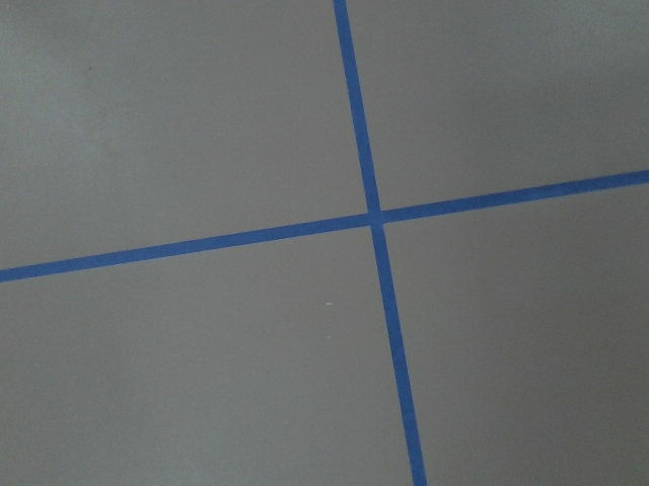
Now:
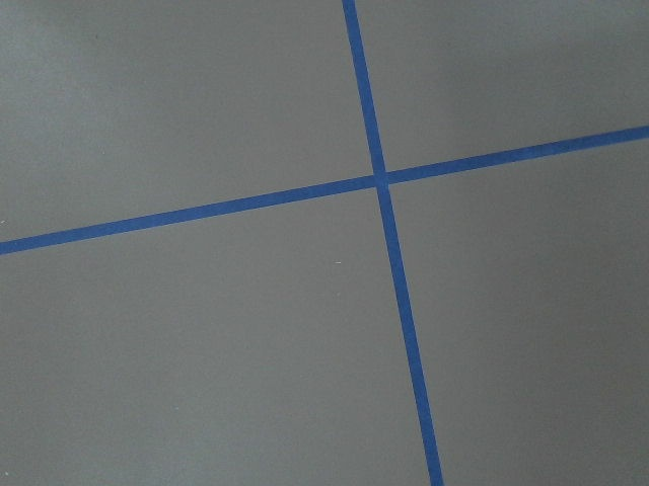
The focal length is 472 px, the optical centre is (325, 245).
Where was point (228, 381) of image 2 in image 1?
[210, 425]
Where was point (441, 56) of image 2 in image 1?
[442, 90]
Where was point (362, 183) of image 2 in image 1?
[356, 222]
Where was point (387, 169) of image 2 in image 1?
[382, 208]
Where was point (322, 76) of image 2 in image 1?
[317, 109]
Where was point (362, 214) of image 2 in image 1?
[355, 254]
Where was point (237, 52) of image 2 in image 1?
[231, 83]
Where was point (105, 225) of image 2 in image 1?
[92, 258]
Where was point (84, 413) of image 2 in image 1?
[63, 452]
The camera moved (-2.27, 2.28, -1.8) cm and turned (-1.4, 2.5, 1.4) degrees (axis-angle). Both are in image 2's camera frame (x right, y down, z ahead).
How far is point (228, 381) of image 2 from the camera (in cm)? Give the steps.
Same point in image 1: (210, 425)
Lens distortion: small
Without the rotation = (210, 425) rotated by (1.4, -2.5, -1.4) degrees = (193, 417)
Shift in y = 417 - 381 = 36 px
Pixels from centre = 417 - 245 = 172 px
Depth = (focal length × move down - pixels from centre × move ahead) / shift = (472 × 2.28 - 172 × (-1.8)) / 36 = (1076.16 - (-309.6)) / 36 = 1385.76 / 36 = 38.5 cm
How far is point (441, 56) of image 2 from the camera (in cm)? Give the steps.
Same point in image 1: (442, 90)
Lens distortion: small
Without the rotation = (442, 90) rotated by (1.4, -2.5, -1.4) degrees = (417, 76)
Shift in x = 417 - 441 = -24 px
Pixels from centre = 417 - 325 = 92 px
Depth = (focal length × move right - pixels from centre × move ahead) / shift = (472 × (-2.27) - 92 × (-1.8)) / (-24) = (-1071.44 - (-165.6)) / (-24) = -905.84 / (-24) = 37.7 cm
